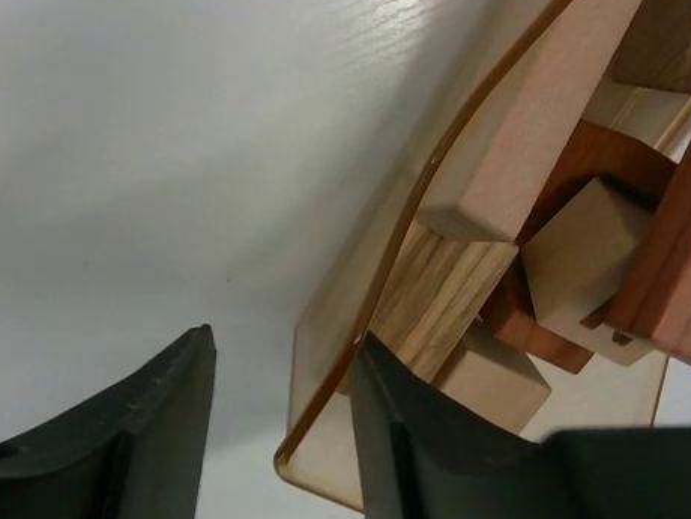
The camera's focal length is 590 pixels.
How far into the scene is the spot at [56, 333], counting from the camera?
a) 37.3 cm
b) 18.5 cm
b) 18.5 cm
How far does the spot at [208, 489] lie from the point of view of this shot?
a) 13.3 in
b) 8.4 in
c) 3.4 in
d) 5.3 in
b) 8.4 in
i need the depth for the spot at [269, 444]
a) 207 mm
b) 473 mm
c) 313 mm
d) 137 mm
a) 207 mm
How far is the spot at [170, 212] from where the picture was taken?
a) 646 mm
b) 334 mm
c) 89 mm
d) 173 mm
d) 173 mm
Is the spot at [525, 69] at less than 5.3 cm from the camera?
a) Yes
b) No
b) No
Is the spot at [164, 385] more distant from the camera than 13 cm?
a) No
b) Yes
a) No
